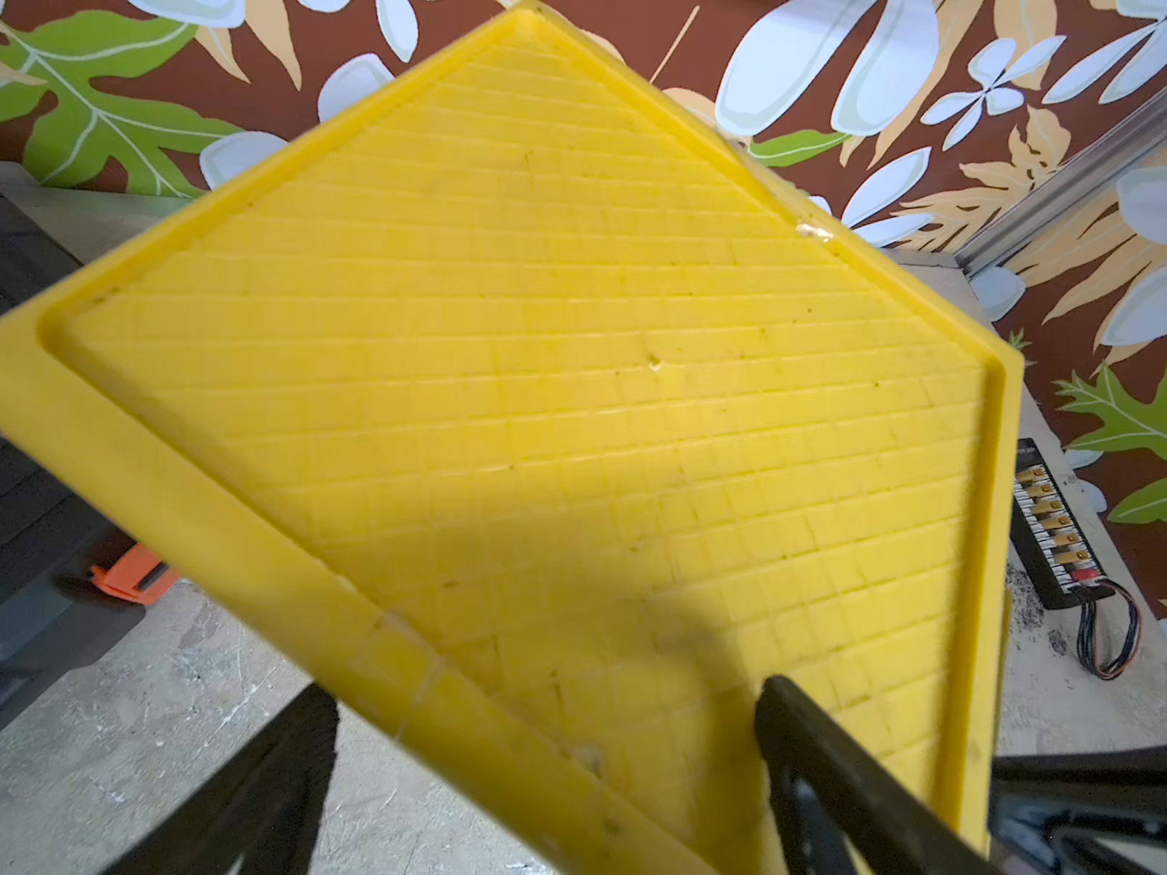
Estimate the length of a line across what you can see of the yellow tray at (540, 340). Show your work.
Physical size ≈ 19.7 cm
Edges: (233, 180), (990, 768)
Size in the image = √((990 − 233)² + (768 − 180)²) = 959 px
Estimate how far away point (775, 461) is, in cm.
12.3
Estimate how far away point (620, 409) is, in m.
0.117
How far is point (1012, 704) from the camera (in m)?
0.374
